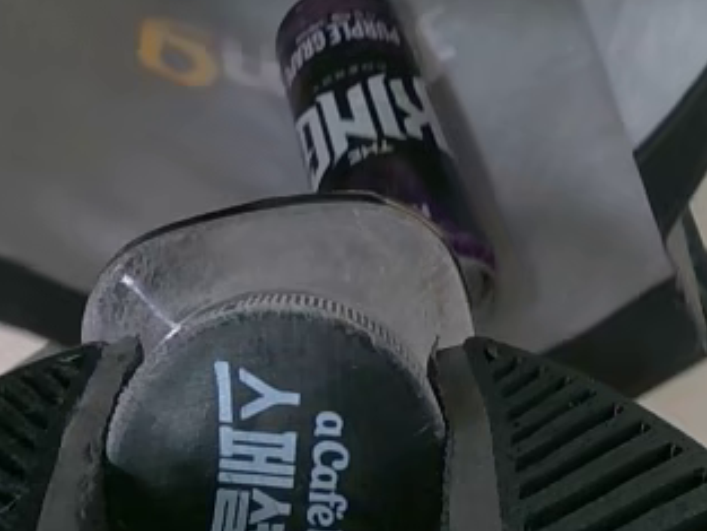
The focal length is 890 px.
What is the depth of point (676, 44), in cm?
22.9
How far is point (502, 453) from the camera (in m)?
0.092
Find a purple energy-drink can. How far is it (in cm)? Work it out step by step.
Position in the image: (367, 123)
Edge pixels: (311, 181), (442, 130)
Apparent span = √((442 − 311)² + (181 − 130)²) = 141 px
Physical span ≈ 5.2 cm
Depth = focal length × physical span / apparent span = 890 × 5.2 / 141 = 32.8 cm
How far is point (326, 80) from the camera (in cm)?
34.4
